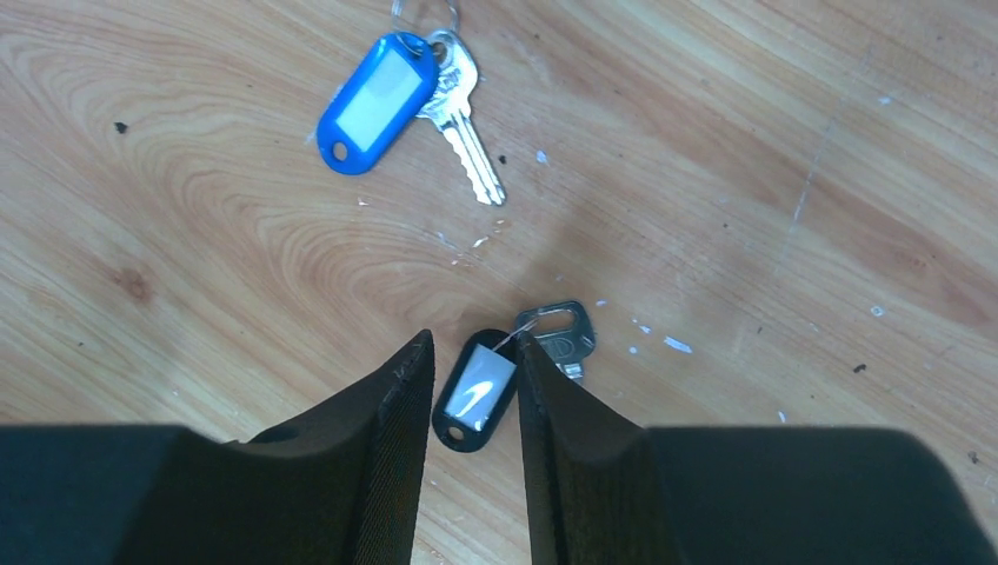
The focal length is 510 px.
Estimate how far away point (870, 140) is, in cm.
13.1
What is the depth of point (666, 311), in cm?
15.2
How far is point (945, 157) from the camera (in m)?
0.129
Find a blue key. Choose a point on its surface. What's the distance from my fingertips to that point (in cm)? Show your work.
Where the fingertips would meet: at (474, 346), depth ≈ 14.9 cm
Blue key: at (390, 87), depth ≈ 15.0 cm
Forward = object depth − fingertip depth = 15.0 − 14.9 = 0.1 cm
Right of the fingertips ≈ -2.5 cm
Down from the fingertips ≈ -7.6 cm
Distance = √(forward² + right² + down²) = √(0.1² + (-2.5)² + (-7.6)²) = 8.0 cm
